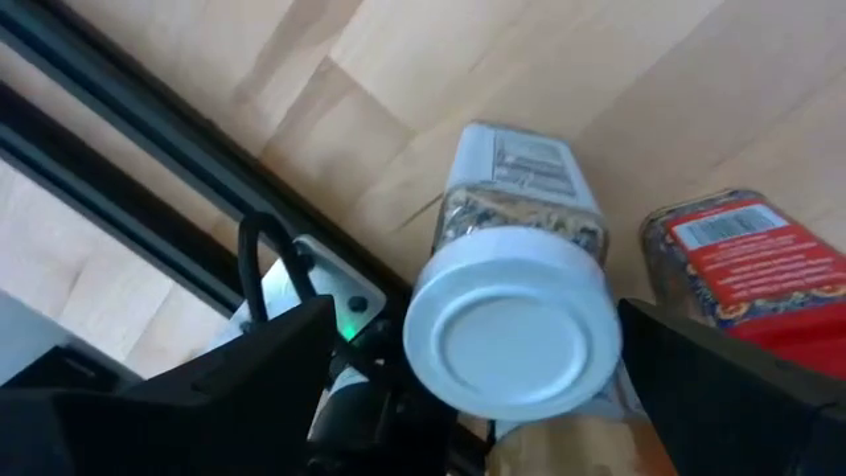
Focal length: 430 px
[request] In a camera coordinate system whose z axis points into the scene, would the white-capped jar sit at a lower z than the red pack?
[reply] Yes
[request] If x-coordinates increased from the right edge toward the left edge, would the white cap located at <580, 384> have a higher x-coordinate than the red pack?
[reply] Yes
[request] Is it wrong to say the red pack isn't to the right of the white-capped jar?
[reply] Yes
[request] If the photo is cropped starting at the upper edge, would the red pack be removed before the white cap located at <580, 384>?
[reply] Yes
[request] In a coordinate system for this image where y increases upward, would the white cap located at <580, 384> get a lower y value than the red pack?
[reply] Yes
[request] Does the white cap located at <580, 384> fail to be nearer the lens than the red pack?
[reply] No
